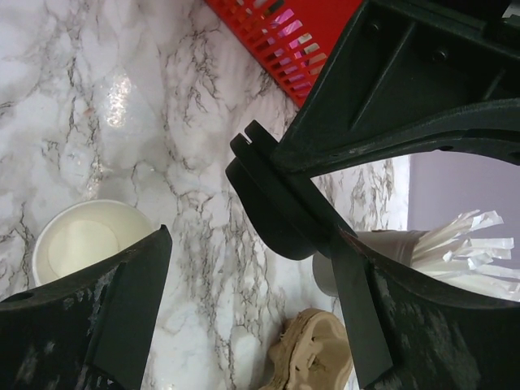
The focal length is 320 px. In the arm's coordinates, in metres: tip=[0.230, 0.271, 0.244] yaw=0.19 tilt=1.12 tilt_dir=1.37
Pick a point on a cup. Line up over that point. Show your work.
Cup: at (93, 231)
Spot straight below the gripper: (118, 237)
Offset right in the image: about -0.024 m
Offset up in the image: about 0.007 m
Image right, in the arm's axes = (cos(yaw), sin(yaw)) = (cos(0.19), sin(0.19)) = (0.982, 0.189)
Image up, in the arm's axes = (-sin(yaw), cos(yaw)) = (-0.189, 0.982)
Move = offset right * image right + offset up * image up = -0.024 * (0.982, 0.189) + 0.007 * (-0.189, 0.982) = (-0.025, 0.002) m
Goal = tip + move = (0.230, 0.271) + (-0.025, 0.002) = (0.205, 0.273) m
Distance to move = sqrt((-0.025)^2 + 0.002^2) = 0.025 m
Lined up before the move (within 0.02 m)? 0.025 >= 0.02, so no
